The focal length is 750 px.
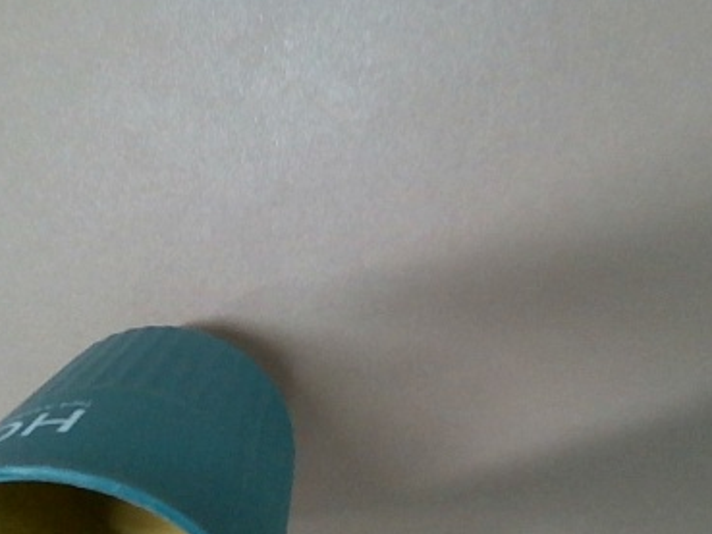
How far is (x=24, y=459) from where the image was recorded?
13.1 centimetres

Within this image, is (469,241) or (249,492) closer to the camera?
(249,492)

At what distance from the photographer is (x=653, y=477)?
0.222 m

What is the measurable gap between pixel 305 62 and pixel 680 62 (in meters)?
0.101

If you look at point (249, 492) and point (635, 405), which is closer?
point (249, 492)

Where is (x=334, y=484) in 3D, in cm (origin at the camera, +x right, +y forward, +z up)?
(-0.7, 23.6, -7.1)

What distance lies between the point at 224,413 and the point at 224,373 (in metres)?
0.027

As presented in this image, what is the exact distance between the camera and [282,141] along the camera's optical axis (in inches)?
8.84

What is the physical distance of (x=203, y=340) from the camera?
22.9cm

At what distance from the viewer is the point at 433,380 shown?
8.93 inches

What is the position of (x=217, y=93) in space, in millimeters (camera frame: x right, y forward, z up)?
(-41, 225, 51)

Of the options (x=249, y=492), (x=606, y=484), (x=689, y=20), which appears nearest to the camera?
(x=249, y=492)

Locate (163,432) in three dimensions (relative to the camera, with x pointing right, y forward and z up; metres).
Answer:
(-0.041, 0.155, -0.035)

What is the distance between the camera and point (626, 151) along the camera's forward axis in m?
0.210

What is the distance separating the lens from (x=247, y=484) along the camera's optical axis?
16.3 cm

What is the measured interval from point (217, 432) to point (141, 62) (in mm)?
119

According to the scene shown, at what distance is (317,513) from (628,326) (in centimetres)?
11.3

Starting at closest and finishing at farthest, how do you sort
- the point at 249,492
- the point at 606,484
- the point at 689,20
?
the point at 249,492, the point at 689,20, the point at 606,484

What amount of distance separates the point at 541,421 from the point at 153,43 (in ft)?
0.532

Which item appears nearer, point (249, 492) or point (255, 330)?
point (249, 492)

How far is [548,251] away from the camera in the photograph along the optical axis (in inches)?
8.55

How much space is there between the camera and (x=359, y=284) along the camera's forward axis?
22.6 cm

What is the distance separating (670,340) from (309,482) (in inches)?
4.63
